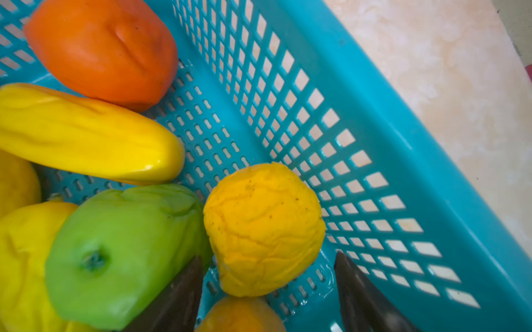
Along the horizontal axis of the image, is the yellow fruit @ (265, 225) left or right of the green fruit @ (132, 236)?
Answer:
right
If you use the turquoise basket @ (279, 92) as a reference, is the green fruit @ (132, 236) on the left or the right in the photo?
Answer:
left
To reach the green fruit @ (132, 236), which is stationary, would the turquoise basket @ (279, 92) move closer to the camera or farther from the camera?
Answer:
closer
Picture-wise, is the green fruit @ (132, 236) up or down from the turquoise basket @ (279, 92)?
Answer:
down
To put the yellow fruit @ (265, 225) at the turquoise basket @ (279, 92), which way in the frame must it move? Answer with up or down.
Answer:
up
